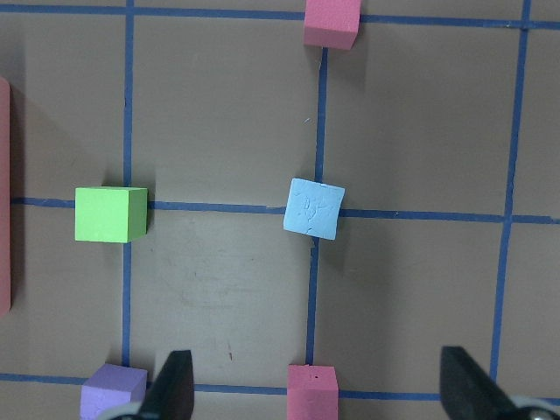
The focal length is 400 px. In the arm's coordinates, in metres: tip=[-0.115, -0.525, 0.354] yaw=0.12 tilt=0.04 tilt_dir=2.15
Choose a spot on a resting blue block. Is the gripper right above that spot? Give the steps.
Resting blue block: pixel (313, 201)
Spot straight below the gripper: (297, 235)
Error right in the image ≈ 0.018 m
Error up in the image ≈ 0.046 m
Image right, in the arm's axes = (cos(yaw), sin(yaw)) = (cos(0.12), sin(0.12)) = (0.993, 0.120)
Image up, in the arm's axes = (-sin(yaw), cos(yaw)) = (-0.120, 0.993)
Move = error right × image right + error up × image up = 0.018 × (0.993, 0.120) + 0.046 × (-0.120, 0.993) = (0.012, 0.048) m
New position = tip + move = (-0.115, -0.525) + (0.012, 0.048) = (-0.103, -0.477) m
Distance to move = √(0.012² + 0.048²) = 0.049 m
Lined up (within 0.02 m)? 0.049 ≥ 0.02, so no
